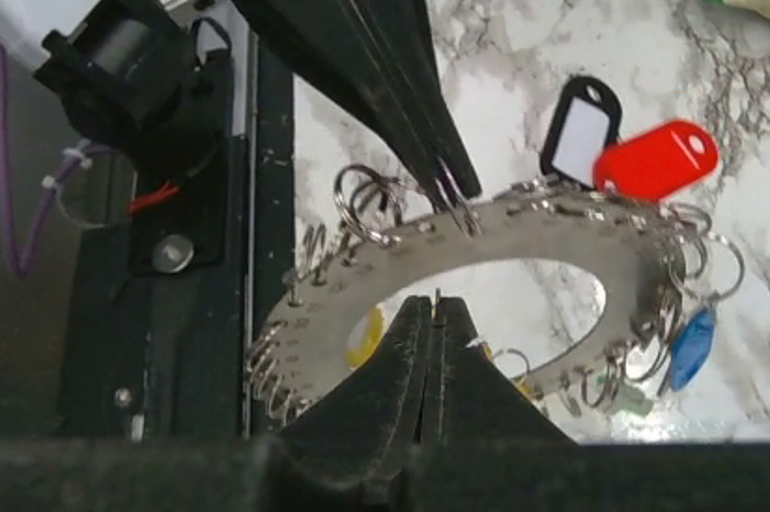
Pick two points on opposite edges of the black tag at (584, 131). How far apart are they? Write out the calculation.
Actual size ≈ 2.1 cm
Endpoints: (551, 120), (615, 141)
Size in pixels = √((615 - 551)² + (141 - 120)²) = 67 px
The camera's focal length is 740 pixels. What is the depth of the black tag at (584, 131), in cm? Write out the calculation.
Depth = focal length × actual size / size in pixels = 740 × 2.1 / 67 = 23.2 cm
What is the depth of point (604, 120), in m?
0.222
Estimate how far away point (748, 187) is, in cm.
47.0
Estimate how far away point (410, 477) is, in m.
0.039
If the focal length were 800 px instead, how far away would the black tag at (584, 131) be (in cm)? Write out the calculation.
Depth = focal length × actual size / size in pixels = 800 × 2.1 / 67 = 25.1 cm
